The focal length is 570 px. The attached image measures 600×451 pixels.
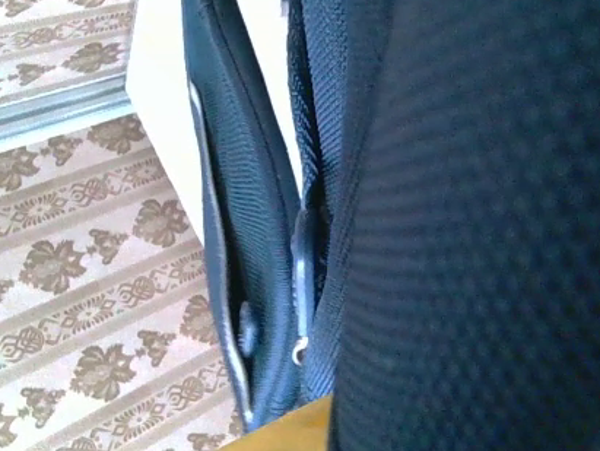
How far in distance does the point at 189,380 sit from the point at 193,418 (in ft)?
0.151

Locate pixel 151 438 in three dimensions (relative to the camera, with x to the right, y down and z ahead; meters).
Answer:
(-0.175, 0.254, 0.716)

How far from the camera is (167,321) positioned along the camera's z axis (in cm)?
75.4

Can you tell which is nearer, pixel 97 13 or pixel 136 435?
pixel 97 13

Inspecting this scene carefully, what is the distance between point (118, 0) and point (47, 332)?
1.269 ft

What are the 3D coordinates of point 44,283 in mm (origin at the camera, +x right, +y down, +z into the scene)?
(-301, 68, 719)

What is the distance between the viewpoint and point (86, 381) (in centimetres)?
70.9

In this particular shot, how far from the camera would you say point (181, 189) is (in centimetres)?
69.2

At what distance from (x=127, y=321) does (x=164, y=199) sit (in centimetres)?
16.5

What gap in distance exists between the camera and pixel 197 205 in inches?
25.99

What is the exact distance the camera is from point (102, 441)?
0.699 meters

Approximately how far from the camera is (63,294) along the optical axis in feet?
2.375

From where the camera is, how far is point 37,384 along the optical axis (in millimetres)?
691

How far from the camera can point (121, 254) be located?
0.757 metres

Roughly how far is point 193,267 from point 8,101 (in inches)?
11.70

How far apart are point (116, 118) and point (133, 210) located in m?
0.129

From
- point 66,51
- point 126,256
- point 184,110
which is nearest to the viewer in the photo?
point 184,110

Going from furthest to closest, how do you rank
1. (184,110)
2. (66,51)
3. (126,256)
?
(126,256) > (66,51) > (184,110)

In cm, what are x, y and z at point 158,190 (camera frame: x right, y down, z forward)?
(-18.7, -4.8, 79.0)

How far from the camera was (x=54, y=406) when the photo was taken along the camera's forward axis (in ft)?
2.271

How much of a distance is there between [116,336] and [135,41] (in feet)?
1.155

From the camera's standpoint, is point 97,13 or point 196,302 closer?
point 97,13

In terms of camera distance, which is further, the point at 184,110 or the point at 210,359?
the point at 210,359
